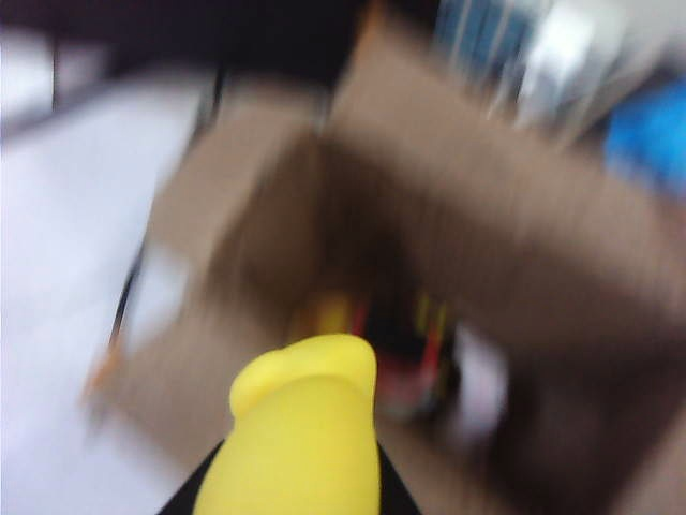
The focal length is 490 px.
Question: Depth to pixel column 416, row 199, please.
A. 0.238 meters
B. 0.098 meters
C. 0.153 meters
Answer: A

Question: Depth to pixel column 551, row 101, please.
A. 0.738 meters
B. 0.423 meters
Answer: B

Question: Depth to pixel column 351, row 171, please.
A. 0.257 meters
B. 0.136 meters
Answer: A

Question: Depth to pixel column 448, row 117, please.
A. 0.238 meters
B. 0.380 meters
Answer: A

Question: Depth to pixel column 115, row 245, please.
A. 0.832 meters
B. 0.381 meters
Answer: B

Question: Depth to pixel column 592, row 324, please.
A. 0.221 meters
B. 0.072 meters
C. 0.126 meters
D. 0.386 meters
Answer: A

